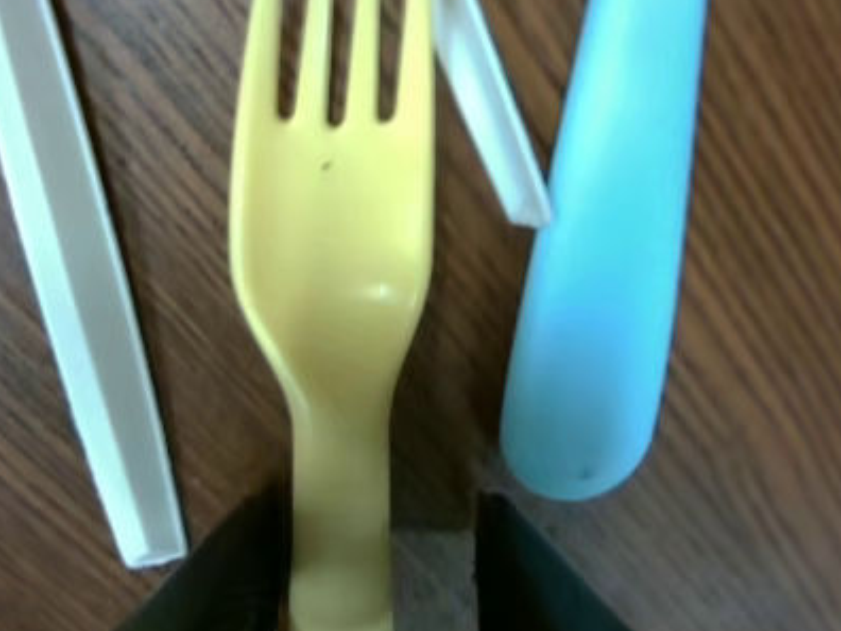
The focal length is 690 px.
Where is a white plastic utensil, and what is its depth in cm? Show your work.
Location: (52, 177)
Edges: (23, 238), (107, 215)
Size in the image = sqrt((107 - 23)^2 + (238 - 215)^2) = 87 px
Physical size: about 1.1 cm
Distance from the camera = focal length * physical size / size in the image = 690 * 1.1 / 87 = 8.7 cm
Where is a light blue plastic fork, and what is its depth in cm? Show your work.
Location: (599, 298)
Edges: (551, 183), (685, 207)
Size in the image = sqrt((685 - 551)^2 + (207 - 183)^2) = 136 px
Physical size: about 1.8 cm
Distance from the camera = focal length * physical size / size in the image = 690 * 1.8 / 136 = 9.1 cm
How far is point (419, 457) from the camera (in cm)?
9.9
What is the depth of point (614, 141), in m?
0.087
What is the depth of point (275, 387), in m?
0.094
